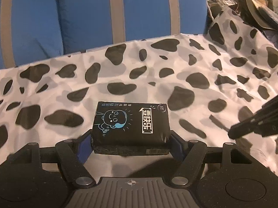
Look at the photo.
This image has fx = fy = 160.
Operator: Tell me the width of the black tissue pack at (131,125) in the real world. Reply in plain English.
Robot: Best guess: 6.7 cm.
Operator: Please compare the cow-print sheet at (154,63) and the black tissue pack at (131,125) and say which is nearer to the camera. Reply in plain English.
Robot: The black tissue pack sits closer.
